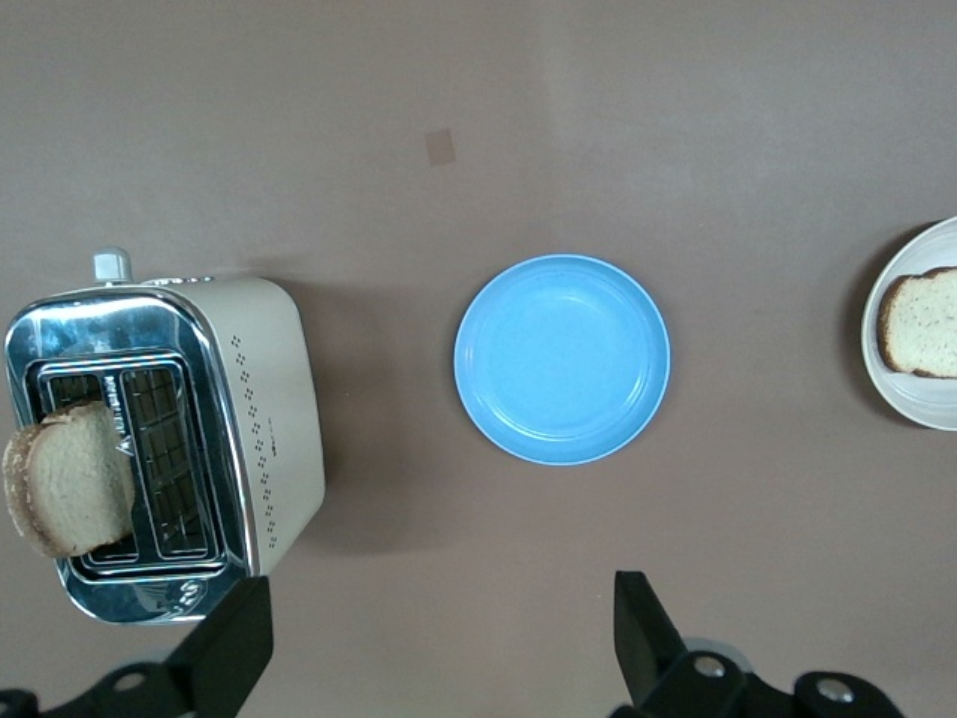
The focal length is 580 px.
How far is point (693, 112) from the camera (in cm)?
51.1
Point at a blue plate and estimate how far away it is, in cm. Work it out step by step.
Position in the image: (562, 350)
Endpoints: (455, 359), (669, 359)
Size in the image = 669 − 455 = 214 px
Real size ≈ 19.7 cm
Distance from the camera = focal length × real size ÷ size in the image = 580 × 19.7 ÷ 214 = 53.4 cm
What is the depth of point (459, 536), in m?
0.595
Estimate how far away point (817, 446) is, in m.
0.561
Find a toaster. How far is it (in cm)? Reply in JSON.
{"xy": [198, 359], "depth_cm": 38.6}
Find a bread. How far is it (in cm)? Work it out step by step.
Position in the image: (68, 479)
Endpoints: (44, 418), (92, 549)
Size in the image = √((92 − 44)² + (549 − 418)²) = 140 px
Real size ≈ 9.6 cm
Distance from the camera = focal length × real size ÷ size in the image = 580 × 9.6 ÷ 140 = 39.8 cm
